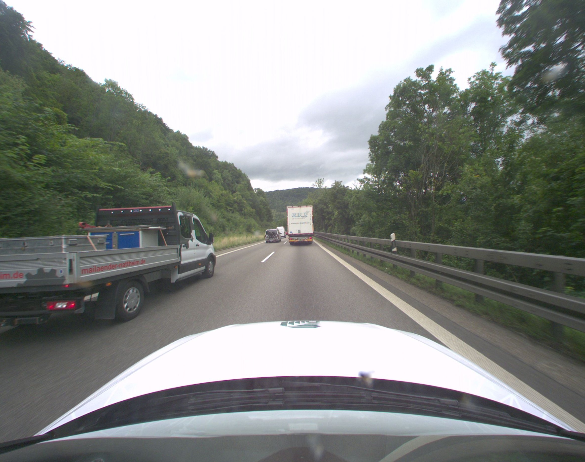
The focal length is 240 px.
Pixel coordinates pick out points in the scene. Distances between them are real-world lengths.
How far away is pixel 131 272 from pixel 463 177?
14.3 metres

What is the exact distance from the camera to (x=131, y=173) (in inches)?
553

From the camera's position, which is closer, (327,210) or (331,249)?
(331,249)

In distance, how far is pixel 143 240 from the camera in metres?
5.09

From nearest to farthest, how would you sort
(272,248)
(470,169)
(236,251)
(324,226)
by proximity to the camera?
1. (470,169)
2. (236,251)
3. (272,248)
4. (324,226)

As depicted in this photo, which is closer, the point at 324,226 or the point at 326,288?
the point at 326,288

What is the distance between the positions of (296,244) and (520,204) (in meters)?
19.1

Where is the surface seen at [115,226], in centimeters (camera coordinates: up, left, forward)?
(8, 319, 440)

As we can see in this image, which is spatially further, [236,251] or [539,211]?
[236,251]

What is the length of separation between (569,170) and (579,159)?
6.14 ft

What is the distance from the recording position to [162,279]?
5362 millimetres

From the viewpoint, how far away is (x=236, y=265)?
438 inches

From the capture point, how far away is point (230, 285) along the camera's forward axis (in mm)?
6744

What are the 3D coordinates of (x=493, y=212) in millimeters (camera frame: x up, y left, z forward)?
(910, -9730, 11465)

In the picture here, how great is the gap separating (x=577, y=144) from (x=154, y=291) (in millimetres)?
14898

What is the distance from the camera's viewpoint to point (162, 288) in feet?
17.5

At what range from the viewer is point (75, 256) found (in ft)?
14.3

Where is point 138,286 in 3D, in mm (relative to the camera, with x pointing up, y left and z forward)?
(-1190, 3349, 5330)

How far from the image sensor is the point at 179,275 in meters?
6.18

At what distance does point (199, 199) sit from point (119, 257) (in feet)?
101

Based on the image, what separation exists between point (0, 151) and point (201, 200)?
25502 mm

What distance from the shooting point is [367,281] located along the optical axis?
689cm

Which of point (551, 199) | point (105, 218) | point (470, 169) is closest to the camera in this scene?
point (105, 218)
